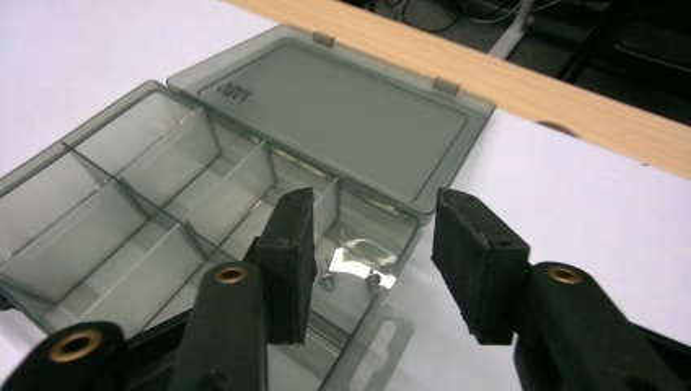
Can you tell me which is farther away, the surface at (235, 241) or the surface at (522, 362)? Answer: surface at (235, 241)
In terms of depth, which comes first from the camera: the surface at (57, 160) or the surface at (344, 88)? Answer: surface at (57, 160)
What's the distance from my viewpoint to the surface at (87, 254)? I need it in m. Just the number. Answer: 0.189
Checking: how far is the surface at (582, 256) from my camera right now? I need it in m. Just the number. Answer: 0.206
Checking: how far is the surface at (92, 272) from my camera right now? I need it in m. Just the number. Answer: 0.196
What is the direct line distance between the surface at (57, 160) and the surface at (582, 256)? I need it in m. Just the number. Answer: 0.308
